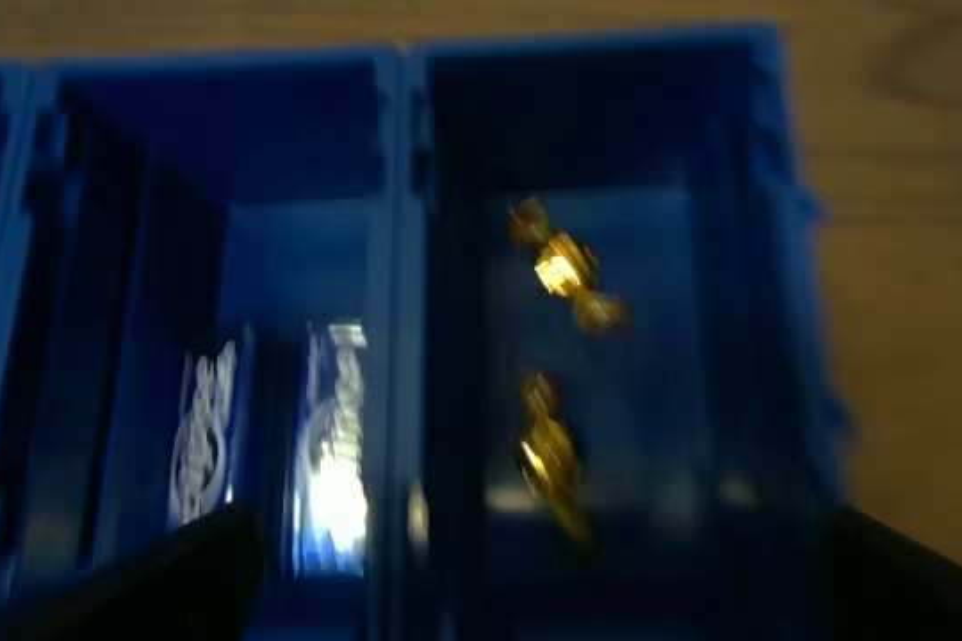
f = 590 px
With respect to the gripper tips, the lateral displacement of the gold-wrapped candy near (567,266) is 0.5 cm to the right.
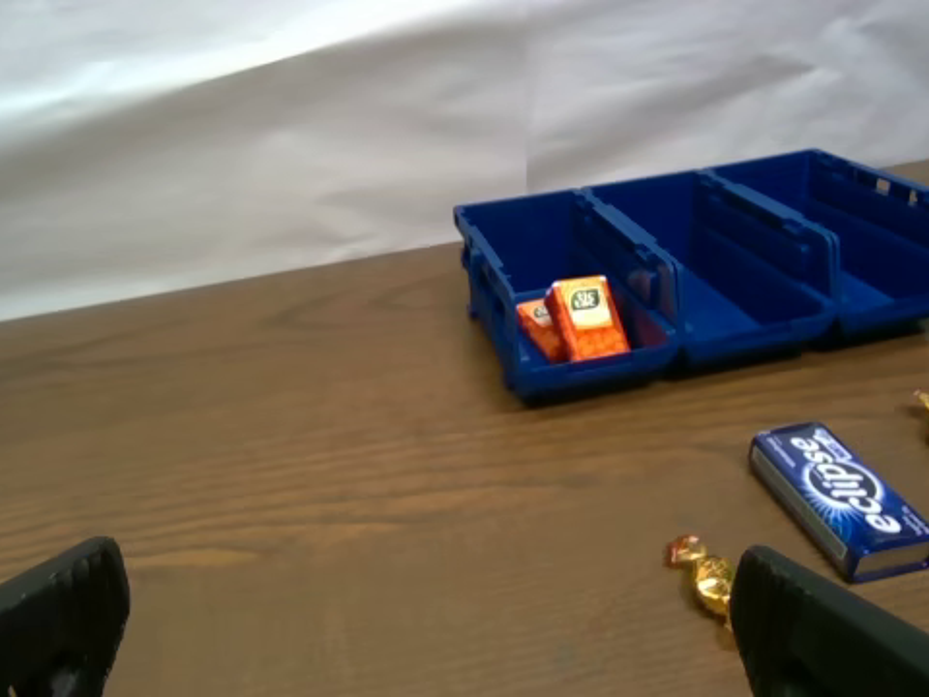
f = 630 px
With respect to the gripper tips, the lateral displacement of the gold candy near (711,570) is 11.8 cm to the right.
